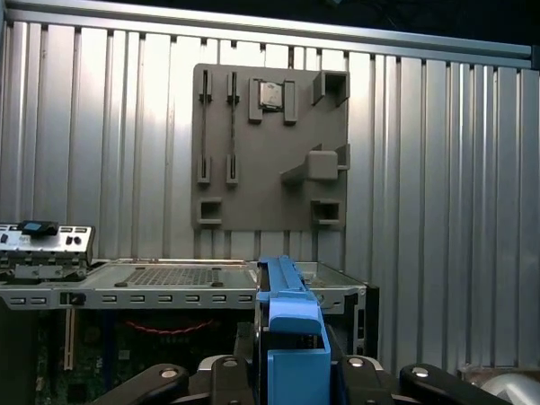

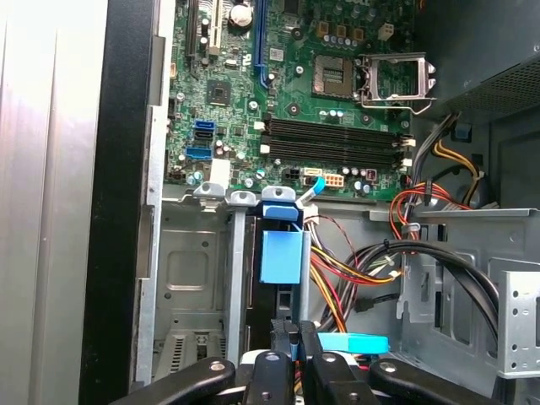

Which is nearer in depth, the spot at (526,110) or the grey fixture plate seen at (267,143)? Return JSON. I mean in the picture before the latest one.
{"answer": "grey fixture plate seen at (267,143)"}
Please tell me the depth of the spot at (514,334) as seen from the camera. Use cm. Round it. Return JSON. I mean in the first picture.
{"answer_cm": 53}
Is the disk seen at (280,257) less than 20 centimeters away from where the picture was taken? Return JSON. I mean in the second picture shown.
{"answer": true}
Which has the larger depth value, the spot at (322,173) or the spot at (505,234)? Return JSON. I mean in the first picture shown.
{"answer": "spot at (505,234)"}
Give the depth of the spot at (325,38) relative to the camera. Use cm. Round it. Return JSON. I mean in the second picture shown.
{"answer_cm": 32}
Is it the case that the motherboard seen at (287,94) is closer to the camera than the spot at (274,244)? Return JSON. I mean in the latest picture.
{"answer": false}
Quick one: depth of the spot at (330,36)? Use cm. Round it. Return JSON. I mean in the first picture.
{"answer_cm": 50}
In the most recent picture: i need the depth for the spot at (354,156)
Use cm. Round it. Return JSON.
{"answer_cm": 32}
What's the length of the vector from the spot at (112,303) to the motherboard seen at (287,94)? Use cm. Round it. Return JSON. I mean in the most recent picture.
{"answer_cm": 25}
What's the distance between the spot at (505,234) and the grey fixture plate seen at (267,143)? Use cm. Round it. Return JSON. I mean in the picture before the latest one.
{"answer_cm": 39}
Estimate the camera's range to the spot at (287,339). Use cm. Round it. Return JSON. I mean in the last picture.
{"answer_cm": 14}
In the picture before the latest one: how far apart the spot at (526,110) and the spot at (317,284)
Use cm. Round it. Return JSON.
{"answer_cm": 46}
